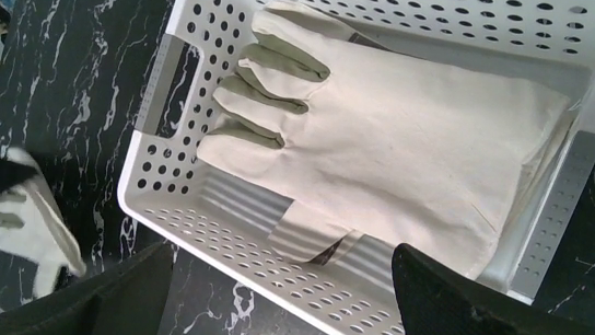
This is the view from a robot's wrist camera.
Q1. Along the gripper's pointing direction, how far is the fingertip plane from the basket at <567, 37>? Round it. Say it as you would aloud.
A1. fourteen centimetres

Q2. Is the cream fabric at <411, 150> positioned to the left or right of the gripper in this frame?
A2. right

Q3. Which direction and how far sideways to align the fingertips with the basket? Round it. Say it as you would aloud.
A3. right by sixteen centimetres

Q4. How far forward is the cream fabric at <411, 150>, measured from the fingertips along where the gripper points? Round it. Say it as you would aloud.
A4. thirteen centimetres

